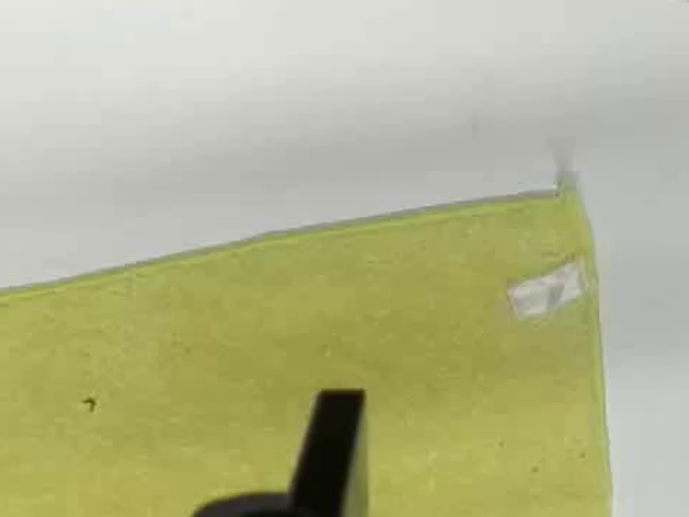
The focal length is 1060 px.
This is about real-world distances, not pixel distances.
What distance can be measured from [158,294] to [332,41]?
137 millimetres

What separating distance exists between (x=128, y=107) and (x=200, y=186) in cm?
4.5

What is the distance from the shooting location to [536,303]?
49.6 cm

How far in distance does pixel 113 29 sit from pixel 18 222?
94mm

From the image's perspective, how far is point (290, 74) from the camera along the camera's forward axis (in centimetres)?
46.7

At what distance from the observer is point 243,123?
1.546 ft

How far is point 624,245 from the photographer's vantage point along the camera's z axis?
0.492 m

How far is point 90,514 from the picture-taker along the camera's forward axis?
511mm

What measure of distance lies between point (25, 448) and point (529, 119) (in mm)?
275

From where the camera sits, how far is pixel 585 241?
19.31 inches

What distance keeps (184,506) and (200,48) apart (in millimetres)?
213

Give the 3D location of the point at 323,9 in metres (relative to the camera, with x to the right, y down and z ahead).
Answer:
(-0.008, -0.106, 0.459)

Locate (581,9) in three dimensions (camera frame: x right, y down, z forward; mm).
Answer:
(105, -111, 465)

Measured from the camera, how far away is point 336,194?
481mm

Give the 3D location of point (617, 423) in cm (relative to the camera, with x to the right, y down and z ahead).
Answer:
(13.5, 8.2, 51.3)

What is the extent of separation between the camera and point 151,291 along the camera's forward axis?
1.602ft

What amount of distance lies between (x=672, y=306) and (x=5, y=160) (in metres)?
0.309

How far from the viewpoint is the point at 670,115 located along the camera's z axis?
1.570ft
